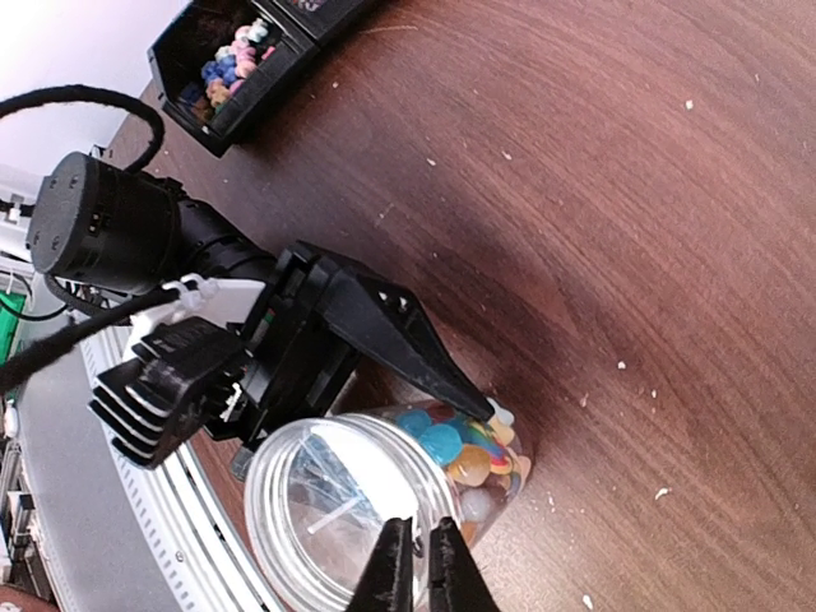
so where's the jar relative to the camera? x, y, z please, in centimeters, axes x forward, y right, z down.
(11.4, -2.5, 5.0)
